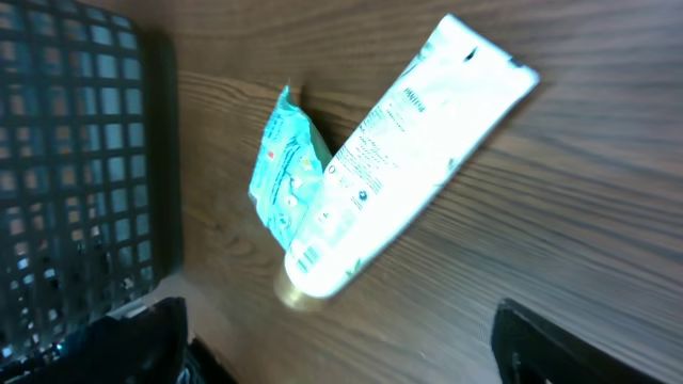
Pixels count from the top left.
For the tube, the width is 6.0 centimetres.
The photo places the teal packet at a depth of 24.4 centimetres.
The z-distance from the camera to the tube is 15.8 centimetres.
